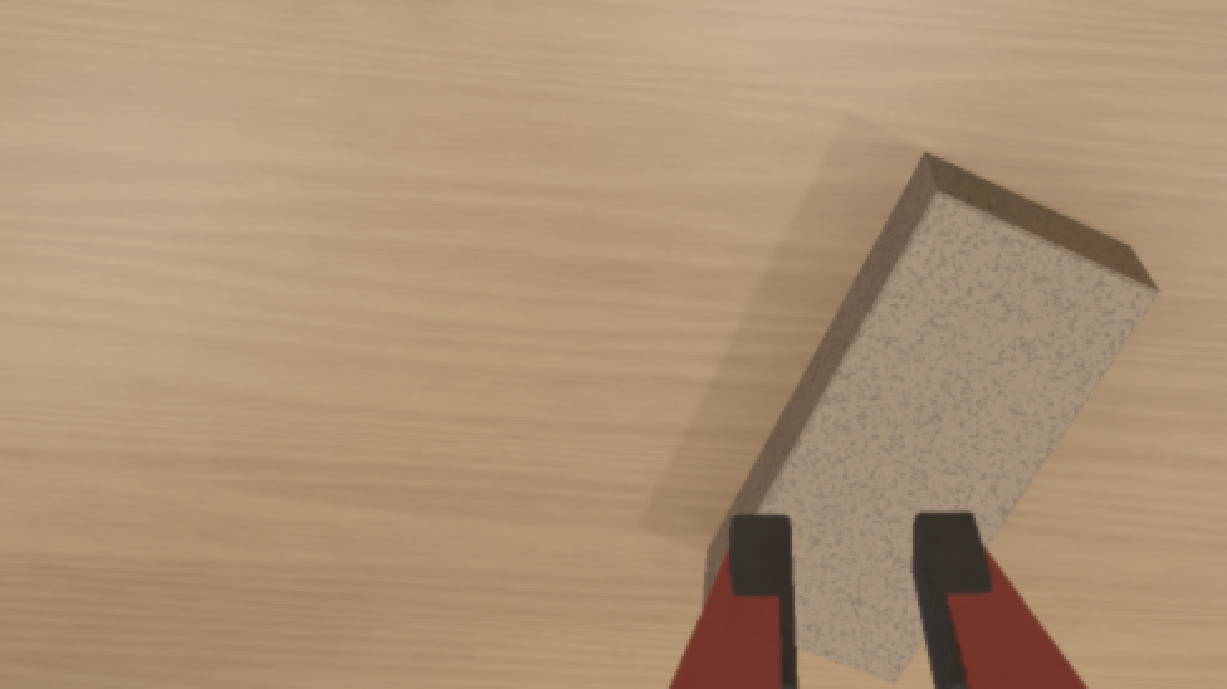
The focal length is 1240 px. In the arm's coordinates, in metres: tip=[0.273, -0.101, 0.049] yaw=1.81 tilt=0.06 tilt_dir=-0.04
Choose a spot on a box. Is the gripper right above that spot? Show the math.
Box: at (934, 398)
Where the gripper would land: (823, 204)
Error right in the picture ≈ 0.023 m
Error up in the picture ≈ -0.034 m
Picture right, in the arm's axes = (cos(yaw), sin(yaw)) = (cos(1.81), sin(1.81)) = (-0.237, 0.972)
Picture up, in the arm's axes = (-sin(yaw), cos(yaw)) = (-0.972, -0.237)
Move = error right × picture right + error up × picture up = 0.023 × (-0.237, 0.972) + (-0.034) × (-0.972, -0.237) = (0.028, 0.030) m
New position = tip + move = (0.273, -0.101) + (0.028, 0.030) = (0.301, -0.071) m
Distance to move = √(0.028² + 0.030²) = 0.041 m
Lined up (within 0.02 m)? 0.041 ≥ 0.02, so no
